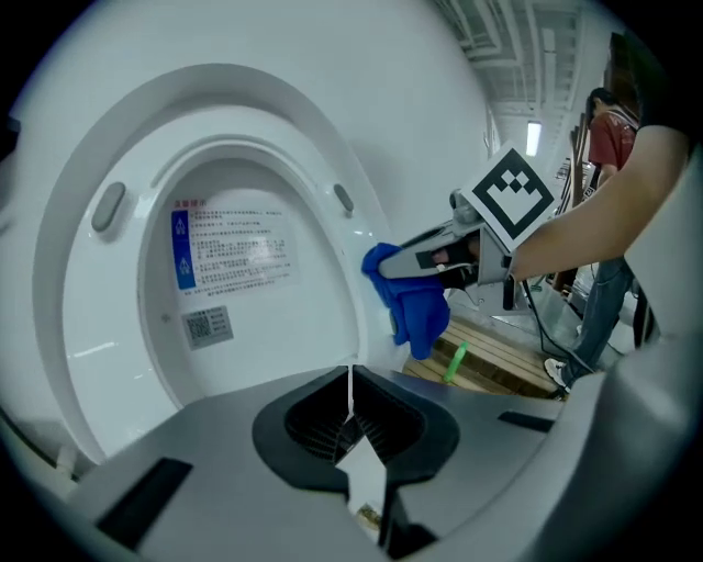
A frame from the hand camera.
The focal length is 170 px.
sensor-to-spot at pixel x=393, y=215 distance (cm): 48.3
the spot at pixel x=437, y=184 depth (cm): 62.0
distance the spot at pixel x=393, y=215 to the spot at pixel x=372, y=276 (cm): 34.1
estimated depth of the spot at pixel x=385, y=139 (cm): 38.0
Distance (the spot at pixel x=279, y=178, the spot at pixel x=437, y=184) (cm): 70.0
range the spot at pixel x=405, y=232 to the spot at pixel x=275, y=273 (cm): 46.5
